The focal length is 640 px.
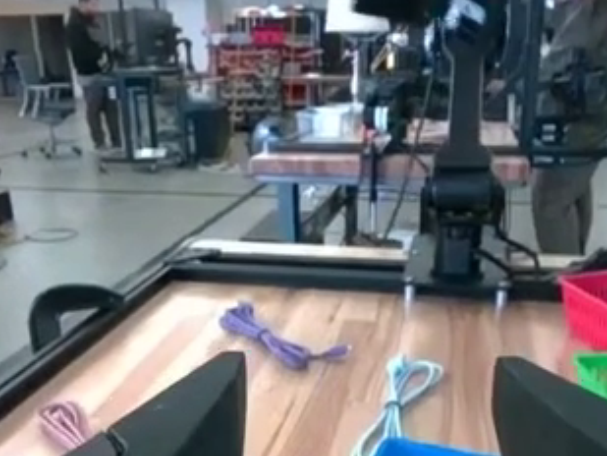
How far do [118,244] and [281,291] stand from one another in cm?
362.0

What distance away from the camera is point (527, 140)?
1.975 metres

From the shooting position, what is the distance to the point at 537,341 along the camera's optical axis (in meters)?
0.646

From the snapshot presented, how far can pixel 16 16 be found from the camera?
16.674ft

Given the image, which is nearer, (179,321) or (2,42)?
(179,321)

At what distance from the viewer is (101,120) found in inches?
213.30

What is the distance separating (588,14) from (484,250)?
1.817m

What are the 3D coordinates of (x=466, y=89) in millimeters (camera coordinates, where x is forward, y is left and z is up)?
(732, -185, 156)

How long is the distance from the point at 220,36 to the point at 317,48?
74.3cm

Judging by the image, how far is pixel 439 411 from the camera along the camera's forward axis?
0.519 meters

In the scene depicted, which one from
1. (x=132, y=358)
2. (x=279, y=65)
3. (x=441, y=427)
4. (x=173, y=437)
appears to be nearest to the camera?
(x=173, y=437)

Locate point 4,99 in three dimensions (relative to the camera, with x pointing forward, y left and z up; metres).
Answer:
(5.329, 2.429, 1.038)

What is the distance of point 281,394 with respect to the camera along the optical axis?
56.0 centimetres

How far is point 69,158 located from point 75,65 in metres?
1.005

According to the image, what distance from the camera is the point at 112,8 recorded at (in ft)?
16.257

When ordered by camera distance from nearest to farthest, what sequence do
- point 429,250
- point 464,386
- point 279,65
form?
point 464,386, point 429,250, point 279,65

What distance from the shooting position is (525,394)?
0.090 m

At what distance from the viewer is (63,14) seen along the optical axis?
16.391ft

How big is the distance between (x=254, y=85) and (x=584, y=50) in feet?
10.061

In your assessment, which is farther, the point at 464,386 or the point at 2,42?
the point at 2,42

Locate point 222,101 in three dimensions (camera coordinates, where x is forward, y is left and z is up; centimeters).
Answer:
(507.0, 62.2, 97.4)

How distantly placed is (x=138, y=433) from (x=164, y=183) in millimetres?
5166

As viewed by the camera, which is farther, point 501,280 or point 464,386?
point 501,280
